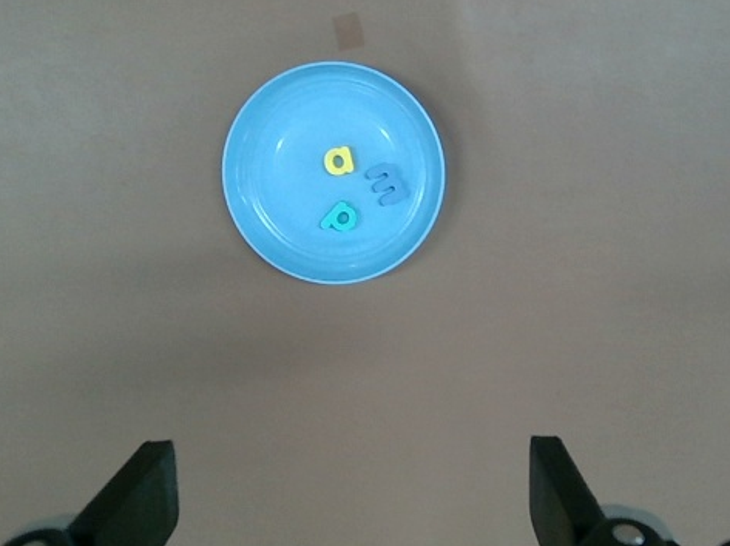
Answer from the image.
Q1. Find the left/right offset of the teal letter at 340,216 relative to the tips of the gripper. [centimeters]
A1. 4.0 cm to the left

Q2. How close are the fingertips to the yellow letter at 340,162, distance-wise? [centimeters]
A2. 40.4 cm

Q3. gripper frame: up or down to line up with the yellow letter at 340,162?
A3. up

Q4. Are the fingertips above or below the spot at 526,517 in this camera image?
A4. above

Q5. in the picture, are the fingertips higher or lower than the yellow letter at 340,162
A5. lower

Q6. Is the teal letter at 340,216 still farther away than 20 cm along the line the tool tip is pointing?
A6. yes

